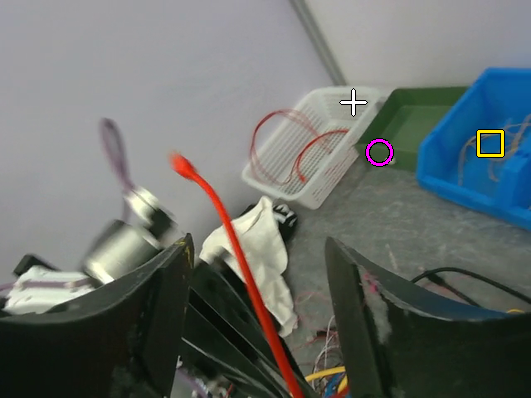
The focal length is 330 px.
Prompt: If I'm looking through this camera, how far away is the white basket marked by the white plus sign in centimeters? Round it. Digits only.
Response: 85

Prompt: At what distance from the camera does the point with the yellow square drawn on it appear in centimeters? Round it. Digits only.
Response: 62

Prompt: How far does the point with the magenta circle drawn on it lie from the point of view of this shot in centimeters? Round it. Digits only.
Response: 71

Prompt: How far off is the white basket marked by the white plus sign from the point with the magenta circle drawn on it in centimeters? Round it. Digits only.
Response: 21

